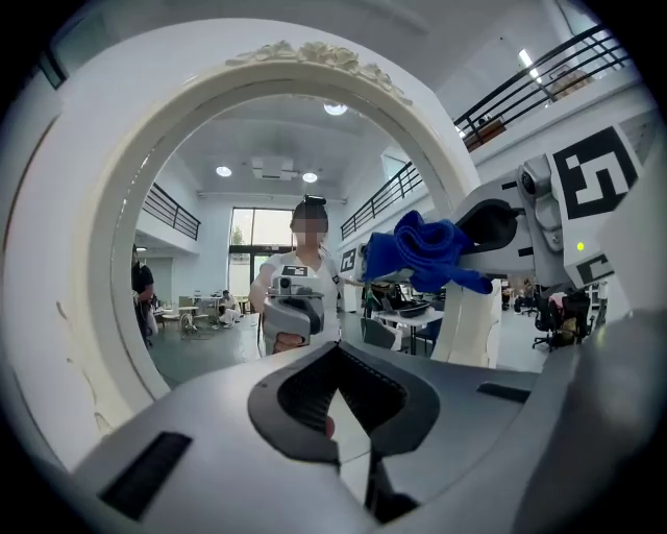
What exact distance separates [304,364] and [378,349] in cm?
4.8

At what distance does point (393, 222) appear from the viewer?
3703mm

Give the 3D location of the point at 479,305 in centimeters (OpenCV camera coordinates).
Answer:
(21.0, 5.8, 17.7)

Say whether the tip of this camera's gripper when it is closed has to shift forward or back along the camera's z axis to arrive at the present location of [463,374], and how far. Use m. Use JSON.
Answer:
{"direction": "back", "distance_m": 0.064}

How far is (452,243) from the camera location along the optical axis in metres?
0.123

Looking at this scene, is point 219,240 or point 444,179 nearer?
point 444,179

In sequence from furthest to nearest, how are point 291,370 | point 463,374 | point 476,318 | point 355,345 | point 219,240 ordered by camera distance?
point 219,240 → point 476,318 → point 355,345 → point 291,370 → point 463,374

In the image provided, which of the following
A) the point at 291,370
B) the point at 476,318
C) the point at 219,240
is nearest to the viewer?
the point at 291,370

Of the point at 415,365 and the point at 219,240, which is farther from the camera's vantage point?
the point at 219,240

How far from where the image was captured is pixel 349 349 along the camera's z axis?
9.4cm

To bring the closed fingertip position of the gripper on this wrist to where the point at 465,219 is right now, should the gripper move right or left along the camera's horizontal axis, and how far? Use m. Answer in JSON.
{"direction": "right", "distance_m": 0.124}

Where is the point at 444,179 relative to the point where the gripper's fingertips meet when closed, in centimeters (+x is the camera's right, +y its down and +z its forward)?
(17.1, -19.4, 10.0)

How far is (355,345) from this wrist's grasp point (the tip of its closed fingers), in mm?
13

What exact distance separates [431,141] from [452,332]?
307 millimetres

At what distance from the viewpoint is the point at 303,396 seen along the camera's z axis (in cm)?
6.6

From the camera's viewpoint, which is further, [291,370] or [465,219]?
[465,219]

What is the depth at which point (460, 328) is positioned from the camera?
7.51 inches

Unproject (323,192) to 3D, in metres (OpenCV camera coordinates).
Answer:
(-0.473, -2.991, 6.116)

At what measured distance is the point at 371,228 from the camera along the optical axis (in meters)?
4.577

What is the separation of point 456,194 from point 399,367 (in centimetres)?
26.7

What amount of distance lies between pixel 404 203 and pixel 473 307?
351.4 centimetres

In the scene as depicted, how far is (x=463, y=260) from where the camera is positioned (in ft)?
0.411

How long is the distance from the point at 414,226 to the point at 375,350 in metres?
0.105

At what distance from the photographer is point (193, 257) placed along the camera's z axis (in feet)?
15.448

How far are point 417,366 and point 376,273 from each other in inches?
3.97

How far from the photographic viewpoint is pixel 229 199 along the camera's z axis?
18.363 feet

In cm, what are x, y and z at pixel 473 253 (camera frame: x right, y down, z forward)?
(12.7, -1.0, 11.7)
